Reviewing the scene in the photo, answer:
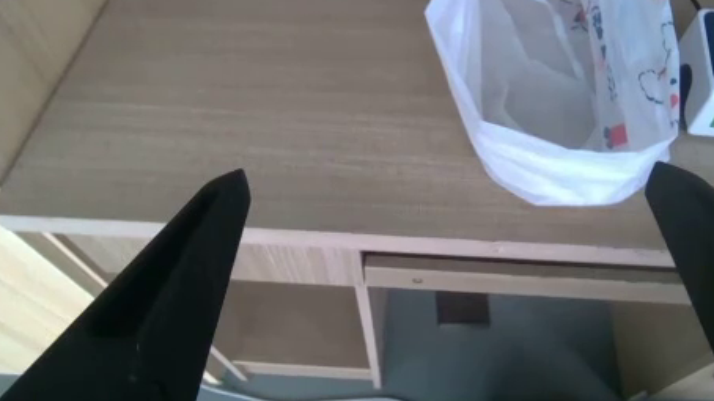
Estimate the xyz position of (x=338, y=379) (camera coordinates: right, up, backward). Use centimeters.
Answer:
(-3.6, -35.5, -103.4)

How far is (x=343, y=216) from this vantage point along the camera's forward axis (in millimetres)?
439

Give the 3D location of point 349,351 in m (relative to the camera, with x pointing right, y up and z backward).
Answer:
(-0.014, -0.277, -0.957)

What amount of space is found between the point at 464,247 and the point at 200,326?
0.34 meters

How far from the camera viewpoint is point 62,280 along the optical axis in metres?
0.60

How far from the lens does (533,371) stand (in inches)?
40.11

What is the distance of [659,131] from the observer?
1.222ft

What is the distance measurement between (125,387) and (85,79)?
546 millimetres

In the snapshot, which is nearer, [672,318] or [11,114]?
[11,114]

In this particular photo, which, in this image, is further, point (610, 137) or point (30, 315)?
point (30, 315)

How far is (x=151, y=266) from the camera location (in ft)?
0.31

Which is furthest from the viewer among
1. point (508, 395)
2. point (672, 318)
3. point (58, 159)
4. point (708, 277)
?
point (508, 395)

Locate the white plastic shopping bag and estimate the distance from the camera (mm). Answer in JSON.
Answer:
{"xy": [563, 55], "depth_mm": 525}

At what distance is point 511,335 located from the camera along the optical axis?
1.06 m

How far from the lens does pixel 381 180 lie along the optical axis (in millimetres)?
458

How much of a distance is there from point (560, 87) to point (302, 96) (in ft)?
0.83

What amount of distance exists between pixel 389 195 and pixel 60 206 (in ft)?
0.91

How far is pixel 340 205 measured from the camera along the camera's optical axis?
44.6 centimetres
